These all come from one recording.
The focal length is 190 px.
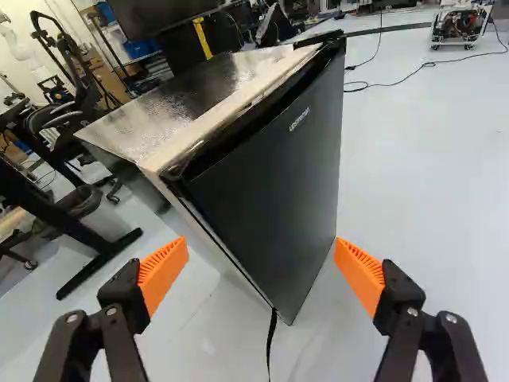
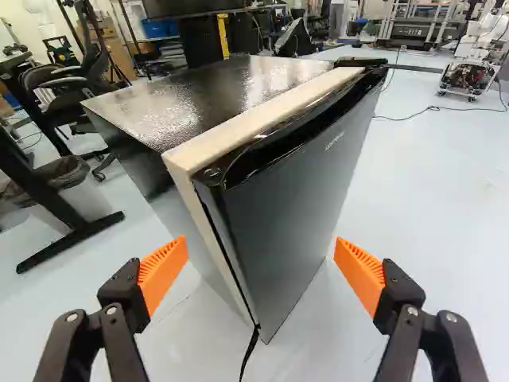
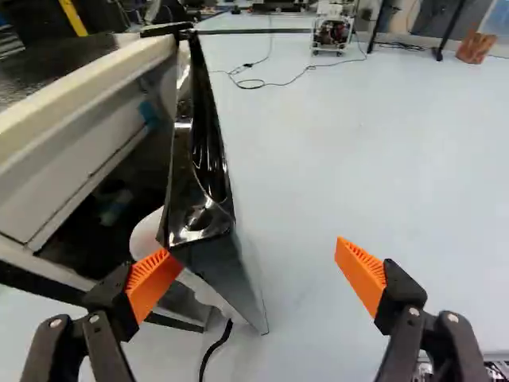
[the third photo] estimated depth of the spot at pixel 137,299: 4.4 inches
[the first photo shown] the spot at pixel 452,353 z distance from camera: 3.3 inches
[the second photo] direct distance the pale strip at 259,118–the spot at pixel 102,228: 51.3 inches
